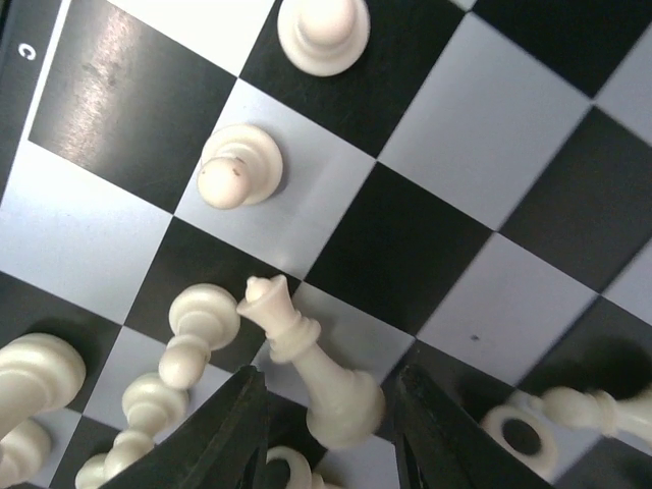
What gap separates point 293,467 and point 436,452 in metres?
0.053

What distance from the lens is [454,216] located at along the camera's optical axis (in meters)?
0.087

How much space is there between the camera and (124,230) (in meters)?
0.086

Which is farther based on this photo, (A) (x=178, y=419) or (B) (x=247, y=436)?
(A) (x=178, y=419)

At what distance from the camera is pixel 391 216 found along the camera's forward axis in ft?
0.284

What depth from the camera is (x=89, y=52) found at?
0.243 feet

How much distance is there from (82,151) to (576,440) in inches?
5.70

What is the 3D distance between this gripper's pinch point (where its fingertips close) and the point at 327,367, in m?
0.009

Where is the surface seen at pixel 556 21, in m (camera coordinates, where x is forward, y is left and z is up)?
(0.074, -0.043, 0.042)

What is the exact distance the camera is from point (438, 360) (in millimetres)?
101

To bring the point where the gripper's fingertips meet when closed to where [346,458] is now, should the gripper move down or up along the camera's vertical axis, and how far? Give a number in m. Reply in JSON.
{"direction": "down", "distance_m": 0.027}

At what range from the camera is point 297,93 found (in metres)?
0.077

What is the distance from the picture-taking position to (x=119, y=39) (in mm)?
73

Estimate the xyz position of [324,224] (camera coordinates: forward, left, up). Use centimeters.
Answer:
(8.7, 0.0, 0.4)

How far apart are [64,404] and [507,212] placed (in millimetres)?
113

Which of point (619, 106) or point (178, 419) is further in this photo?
point (178, 419)

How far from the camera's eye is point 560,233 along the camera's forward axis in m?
0.089

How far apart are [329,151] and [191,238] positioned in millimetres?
36

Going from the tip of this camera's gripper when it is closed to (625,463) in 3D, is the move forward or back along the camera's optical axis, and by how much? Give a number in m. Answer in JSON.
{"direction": "forward", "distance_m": 0.020}

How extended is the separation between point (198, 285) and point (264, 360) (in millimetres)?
25

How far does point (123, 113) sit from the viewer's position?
78 mm

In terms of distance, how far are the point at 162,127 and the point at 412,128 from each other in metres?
0.050

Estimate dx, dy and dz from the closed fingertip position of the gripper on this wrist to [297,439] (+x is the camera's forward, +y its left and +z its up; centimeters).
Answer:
(1.4, 0.9, -2.0)

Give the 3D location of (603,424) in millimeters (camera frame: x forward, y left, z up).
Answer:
(98, -69, -45)
